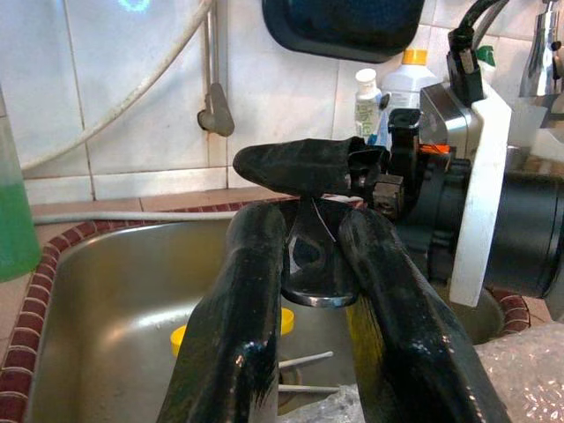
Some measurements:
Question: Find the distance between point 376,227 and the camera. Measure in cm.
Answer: ~8 cm

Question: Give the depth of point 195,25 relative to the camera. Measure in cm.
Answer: ~39 cm

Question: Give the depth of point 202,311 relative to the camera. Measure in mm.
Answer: ~64 mm

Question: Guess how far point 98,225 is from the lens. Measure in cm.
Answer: ~42 cm

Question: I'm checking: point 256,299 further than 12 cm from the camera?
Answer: no

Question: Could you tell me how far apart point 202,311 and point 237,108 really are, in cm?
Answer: ~50 cm

